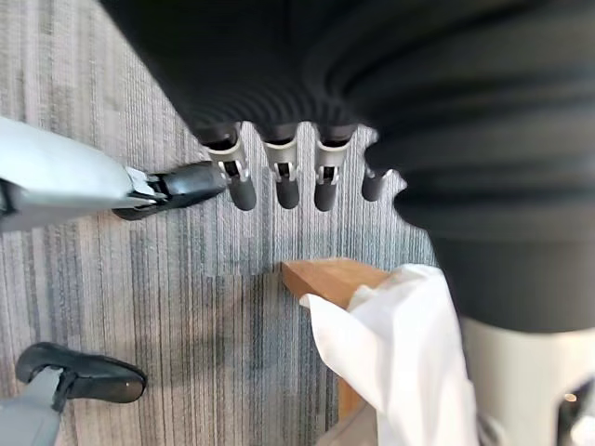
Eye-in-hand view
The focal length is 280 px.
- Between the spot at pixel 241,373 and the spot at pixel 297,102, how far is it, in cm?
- Looks like 60.4 cm.
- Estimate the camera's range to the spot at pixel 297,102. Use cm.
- It's roughly 7.5 cm from the lens.
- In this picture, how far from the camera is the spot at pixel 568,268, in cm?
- Roughly 5.1 cm.
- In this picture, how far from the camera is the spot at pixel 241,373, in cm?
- That's 57.0 cm.
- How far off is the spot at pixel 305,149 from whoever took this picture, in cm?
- The spot at pixel 305,149 sits about 56.0 cm away.
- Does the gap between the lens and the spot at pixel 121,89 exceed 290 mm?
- yes
